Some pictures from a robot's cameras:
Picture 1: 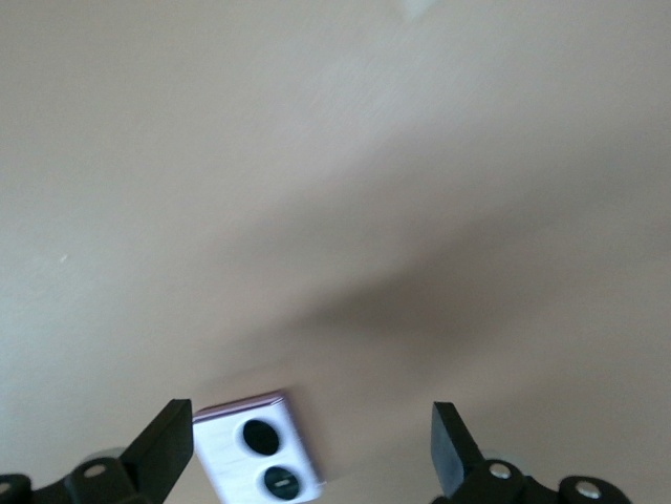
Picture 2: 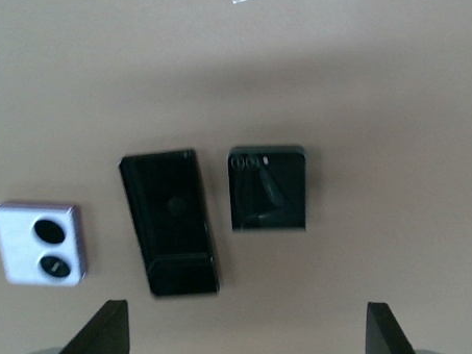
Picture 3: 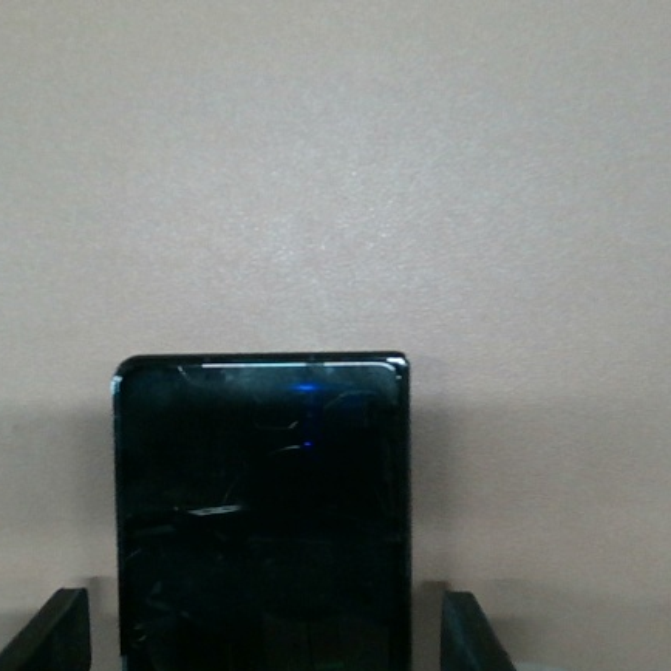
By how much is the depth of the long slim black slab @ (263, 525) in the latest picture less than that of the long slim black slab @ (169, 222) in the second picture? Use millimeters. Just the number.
258

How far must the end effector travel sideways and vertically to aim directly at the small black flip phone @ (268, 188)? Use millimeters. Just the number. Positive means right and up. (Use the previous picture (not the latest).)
[+4, +15]

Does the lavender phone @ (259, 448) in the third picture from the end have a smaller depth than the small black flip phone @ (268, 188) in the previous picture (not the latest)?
Yes

